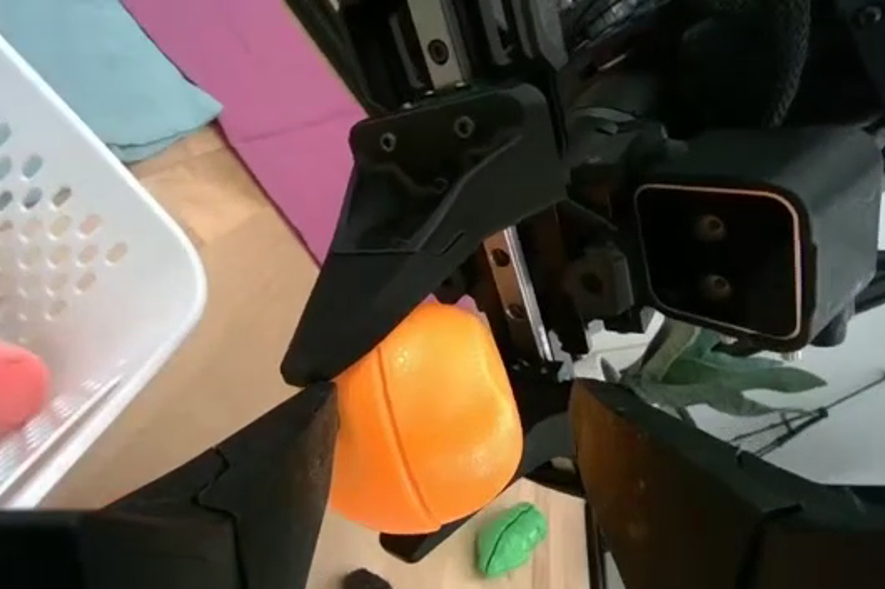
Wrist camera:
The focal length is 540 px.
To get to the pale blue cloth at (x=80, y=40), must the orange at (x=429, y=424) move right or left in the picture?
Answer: left
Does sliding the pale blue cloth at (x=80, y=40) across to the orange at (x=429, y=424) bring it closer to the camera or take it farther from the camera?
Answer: closer
